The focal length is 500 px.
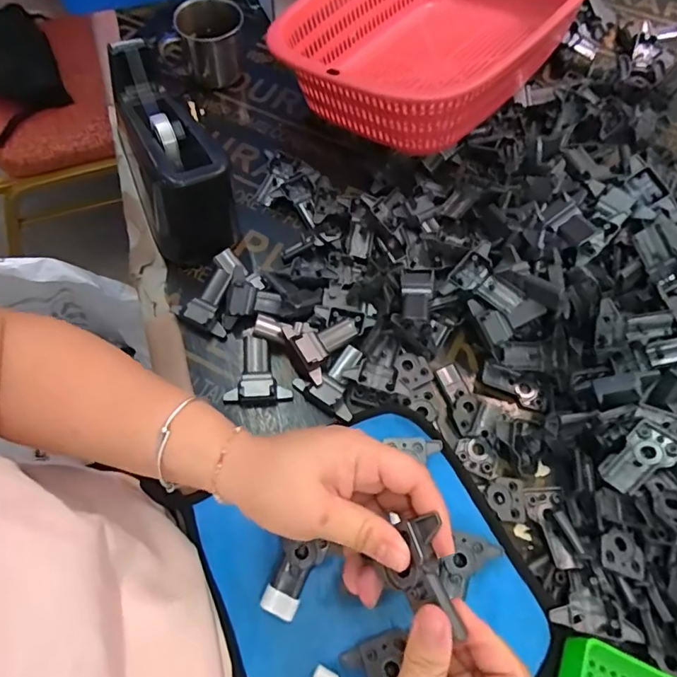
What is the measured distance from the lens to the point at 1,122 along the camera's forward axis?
0.948 metres

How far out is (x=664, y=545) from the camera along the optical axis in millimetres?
397

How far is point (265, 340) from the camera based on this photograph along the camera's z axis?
1.442 ft

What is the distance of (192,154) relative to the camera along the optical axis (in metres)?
0.463

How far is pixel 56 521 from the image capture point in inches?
10.13

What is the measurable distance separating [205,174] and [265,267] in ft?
0.370

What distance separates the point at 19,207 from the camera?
0.992m

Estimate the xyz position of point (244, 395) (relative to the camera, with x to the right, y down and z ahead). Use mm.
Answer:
(-80, 48, 421)

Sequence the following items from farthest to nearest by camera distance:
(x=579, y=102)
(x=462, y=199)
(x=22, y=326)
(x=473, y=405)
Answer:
(x=579, y=102) > (x=462, y=199) > (x=473, y=405) > (x=22, y=326)

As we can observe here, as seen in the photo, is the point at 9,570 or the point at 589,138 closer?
the point at 9,570

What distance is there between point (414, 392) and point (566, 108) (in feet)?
1.188

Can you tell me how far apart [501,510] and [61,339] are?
1.140 feet

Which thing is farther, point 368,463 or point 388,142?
point 388,142

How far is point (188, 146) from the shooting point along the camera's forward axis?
456mm

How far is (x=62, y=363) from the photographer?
31.2cm

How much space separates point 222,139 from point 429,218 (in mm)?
259

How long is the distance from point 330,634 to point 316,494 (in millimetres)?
165

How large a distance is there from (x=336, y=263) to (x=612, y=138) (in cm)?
34.1

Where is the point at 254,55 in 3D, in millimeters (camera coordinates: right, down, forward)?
(-107, -356, 618)

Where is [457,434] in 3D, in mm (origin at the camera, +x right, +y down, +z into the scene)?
(99, 81, 437)

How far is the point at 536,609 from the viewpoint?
14.66 inches

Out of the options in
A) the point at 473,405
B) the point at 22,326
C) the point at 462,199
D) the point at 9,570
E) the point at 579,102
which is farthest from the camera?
the point at 579,102

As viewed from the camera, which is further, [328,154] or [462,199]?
[328,154]
